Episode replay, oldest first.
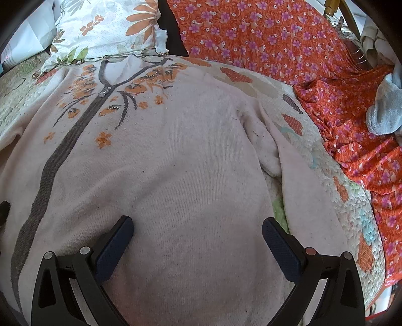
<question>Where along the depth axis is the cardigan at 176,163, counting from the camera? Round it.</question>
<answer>5 in</answer>
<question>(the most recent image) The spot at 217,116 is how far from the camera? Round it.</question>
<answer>6 in</answer>
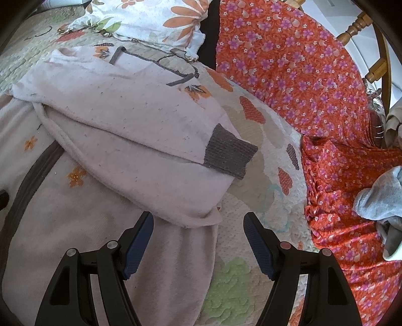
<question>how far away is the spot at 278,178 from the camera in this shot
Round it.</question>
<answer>11 in</answer>
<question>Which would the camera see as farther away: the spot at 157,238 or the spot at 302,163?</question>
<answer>The spot at 302,163</answer>
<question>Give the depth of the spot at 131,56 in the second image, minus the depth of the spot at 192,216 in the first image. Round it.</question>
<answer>4 in</answer>
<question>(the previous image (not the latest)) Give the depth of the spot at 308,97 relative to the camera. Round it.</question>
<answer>14 in</answer>
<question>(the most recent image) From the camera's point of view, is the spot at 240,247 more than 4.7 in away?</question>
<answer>Yes</answer>
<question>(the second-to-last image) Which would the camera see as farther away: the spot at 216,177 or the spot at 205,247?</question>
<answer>The spot at 216,177</answer>
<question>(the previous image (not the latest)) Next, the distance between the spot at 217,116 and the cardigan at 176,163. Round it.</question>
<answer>3 in</answer>
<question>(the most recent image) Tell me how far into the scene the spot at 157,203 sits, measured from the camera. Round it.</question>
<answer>5 in</answer>
